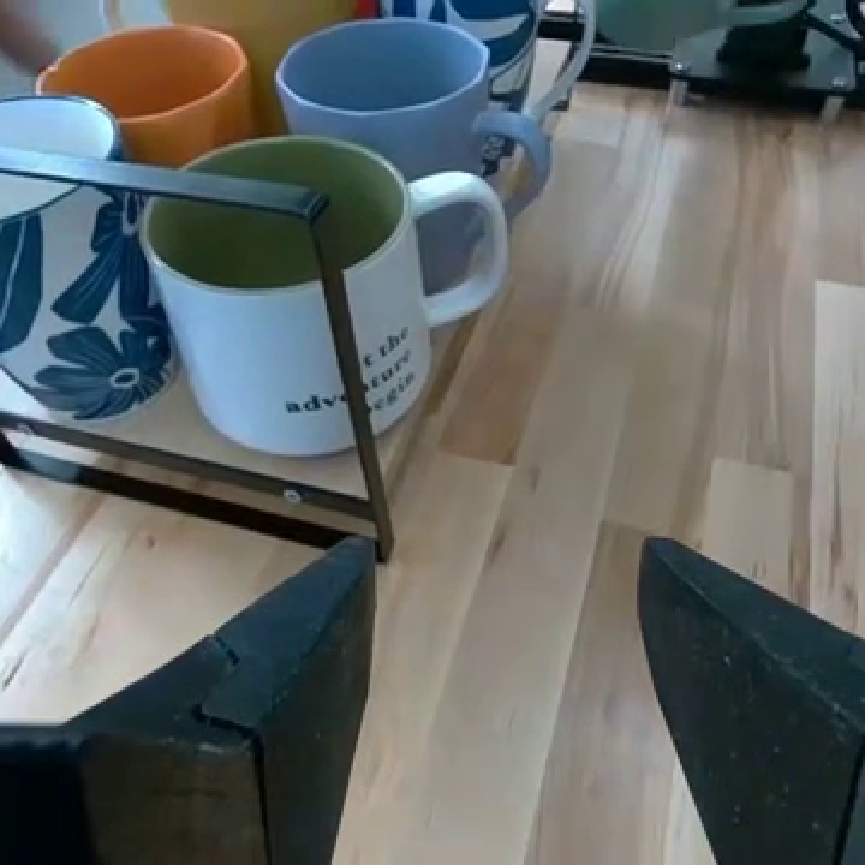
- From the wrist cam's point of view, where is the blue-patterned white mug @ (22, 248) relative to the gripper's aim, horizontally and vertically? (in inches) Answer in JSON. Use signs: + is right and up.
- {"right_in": -5.9, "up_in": 1.1}
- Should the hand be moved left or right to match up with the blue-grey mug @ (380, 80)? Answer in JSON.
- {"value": "left"}
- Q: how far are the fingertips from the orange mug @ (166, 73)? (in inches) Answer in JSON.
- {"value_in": 13.4}
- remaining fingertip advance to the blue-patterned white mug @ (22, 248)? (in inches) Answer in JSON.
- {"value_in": 6.4}
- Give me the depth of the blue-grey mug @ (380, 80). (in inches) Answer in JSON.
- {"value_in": 13.8}
